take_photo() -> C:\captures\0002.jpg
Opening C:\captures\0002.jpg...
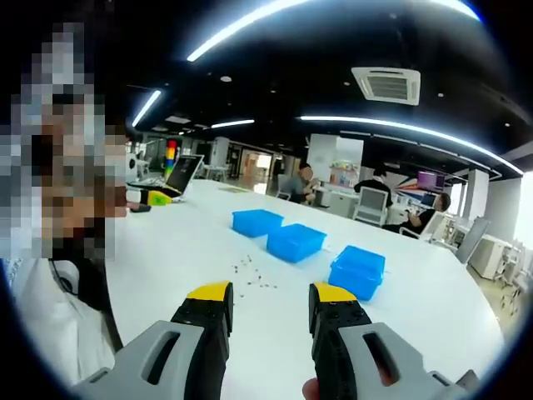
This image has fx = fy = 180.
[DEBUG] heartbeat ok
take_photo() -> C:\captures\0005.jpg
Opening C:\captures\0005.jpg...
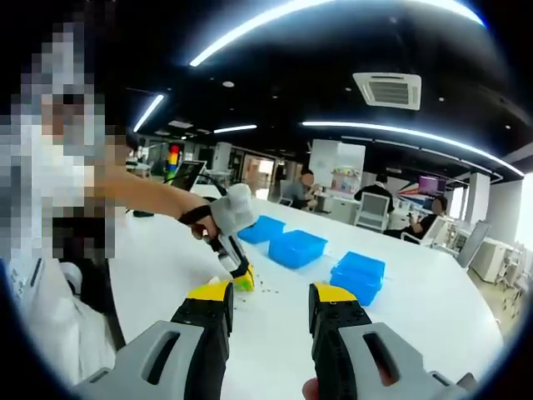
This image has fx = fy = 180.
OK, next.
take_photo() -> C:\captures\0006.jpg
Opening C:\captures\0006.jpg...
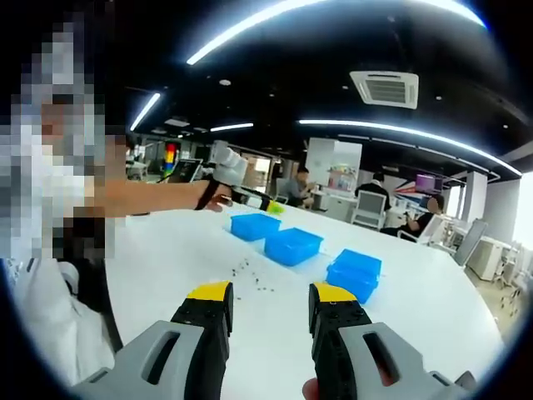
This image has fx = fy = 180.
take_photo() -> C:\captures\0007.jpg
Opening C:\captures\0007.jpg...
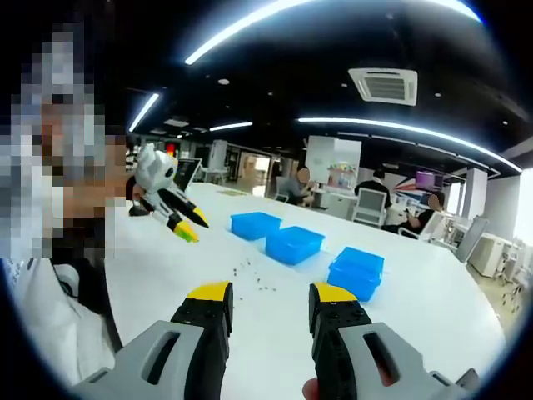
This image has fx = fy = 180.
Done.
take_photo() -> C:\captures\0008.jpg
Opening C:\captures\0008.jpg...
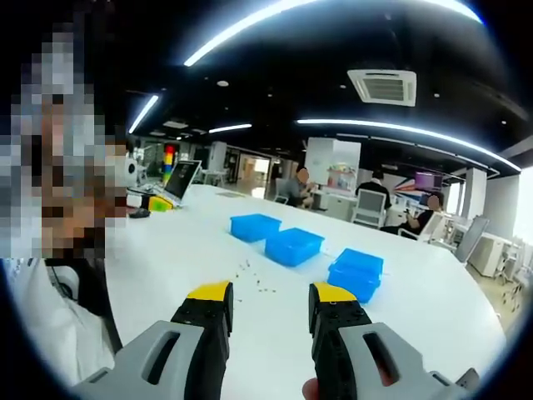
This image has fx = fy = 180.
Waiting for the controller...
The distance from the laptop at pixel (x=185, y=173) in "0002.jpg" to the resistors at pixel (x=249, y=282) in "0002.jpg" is 76.3 cm.
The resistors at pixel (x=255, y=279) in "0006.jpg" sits 34.0 cm from the camera.
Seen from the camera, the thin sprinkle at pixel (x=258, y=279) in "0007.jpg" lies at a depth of 33.3 cm.
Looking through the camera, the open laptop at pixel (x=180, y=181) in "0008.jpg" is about 88.7 cm away.
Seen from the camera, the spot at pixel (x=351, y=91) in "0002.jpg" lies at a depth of 218.0 cm.
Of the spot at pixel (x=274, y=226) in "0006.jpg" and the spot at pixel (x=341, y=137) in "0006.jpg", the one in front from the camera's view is the spot at pixel (x=274, y=226) in "0006.jpg".
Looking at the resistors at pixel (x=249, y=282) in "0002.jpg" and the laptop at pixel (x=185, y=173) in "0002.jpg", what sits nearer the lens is the resistors.
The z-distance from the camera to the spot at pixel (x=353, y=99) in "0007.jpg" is 233.2 cm.
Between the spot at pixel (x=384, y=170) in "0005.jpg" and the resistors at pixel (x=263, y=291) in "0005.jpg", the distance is 490.9 cm.
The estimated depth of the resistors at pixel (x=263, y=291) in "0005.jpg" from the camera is 30.8 cm.
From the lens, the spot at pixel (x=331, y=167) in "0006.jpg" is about 391.0 cm away.
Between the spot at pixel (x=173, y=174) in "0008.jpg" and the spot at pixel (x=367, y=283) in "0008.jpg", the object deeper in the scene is the spot at pixel (x=173, y=174) in "0008.jpg".
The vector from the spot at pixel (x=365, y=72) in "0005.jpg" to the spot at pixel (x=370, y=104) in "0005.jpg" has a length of 74.5 cm.
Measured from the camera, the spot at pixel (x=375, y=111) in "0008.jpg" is 241.3 cm away.
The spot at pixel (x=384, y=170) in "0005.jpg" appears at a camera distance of 395.2 cm.
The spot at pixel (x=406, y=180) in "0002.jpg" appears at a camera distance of 365.9 cm.
